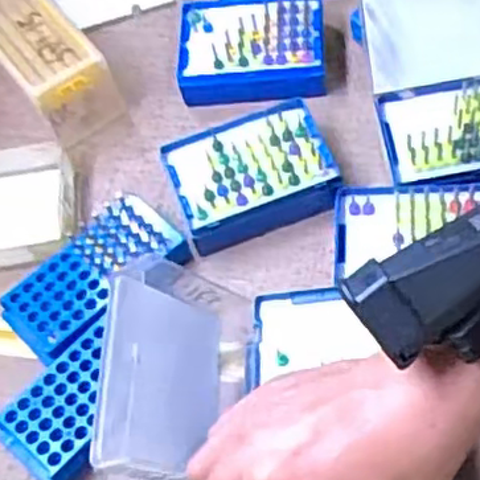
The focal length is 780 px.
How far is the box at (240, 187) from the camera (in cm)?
52.7
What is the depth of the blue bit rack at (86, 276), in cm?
49.8
